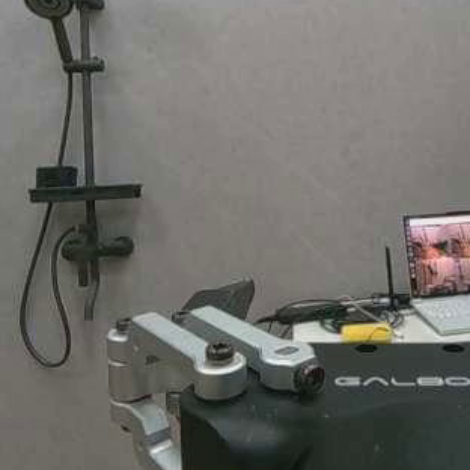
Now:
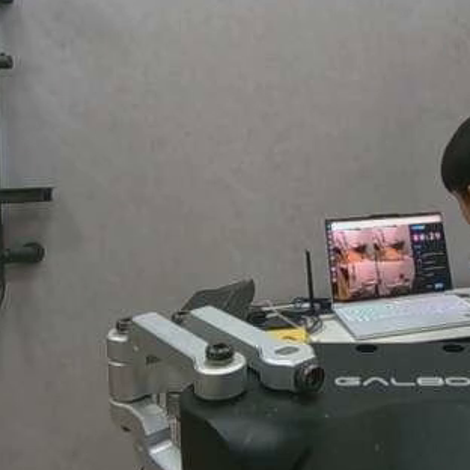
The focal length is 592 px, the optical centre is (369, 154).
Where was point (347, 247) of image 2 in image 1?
[428, 243]
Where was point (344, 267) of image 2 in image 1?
[426, 263]
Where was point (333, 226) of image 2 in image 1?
[411, 223]
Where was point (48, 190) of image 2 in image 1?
[138, 187]
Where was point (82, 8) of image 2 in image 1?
[167, 12]
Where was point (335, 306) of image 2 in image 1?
[414, 301]
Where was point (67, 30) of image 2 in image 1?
[153, 34]
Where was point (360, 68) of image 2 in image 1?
[434, 66]
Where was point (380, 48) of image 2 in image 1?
[453, 46]
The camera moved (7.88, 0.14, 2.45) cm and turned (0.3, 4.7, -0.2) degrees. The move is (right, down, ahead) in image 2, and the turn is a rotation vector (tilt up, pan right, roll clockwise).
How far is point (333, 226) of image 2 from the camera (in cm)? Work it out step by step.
Same point in image 1: (411, 223)
Lens distortion: small
Corrected for the turn = (411, 223) rotated by (-0.3, -4.7, 0.2) degrees = (362, 226)
Shift in x = 362 - 333 = 29 px
Pixels from centre = 362 - 369 = -7 px
Depth = (focal length * move right - pixels from centre * move ahead) / shift = (592 * 7.88 - (-7) * 2.45) / 29 = (4664.96 - (-17.15)) / 29 = 4682.11 / 29 = 161.5 cm
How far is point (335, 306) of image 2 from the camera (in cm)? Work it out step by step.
Same point in image 1: (414, 301)
Lens distortion: small
Corrected for the turn = (414, 301) rotated by (-0.3, -4.7, 0.2) degrees = (365, 304)
Shift in x = 365 - 335 = 30 px
Pixels from centre = 365 - 369 = -4 px
Depth = (focal length * move right - pixels from centre * move ahead) / shift = (592 * 7.88 - (-4) * 2.45) / 30 = (4664.96 - (-9.8)) / 30 = 4674.76 / 30 = 155.8 cm
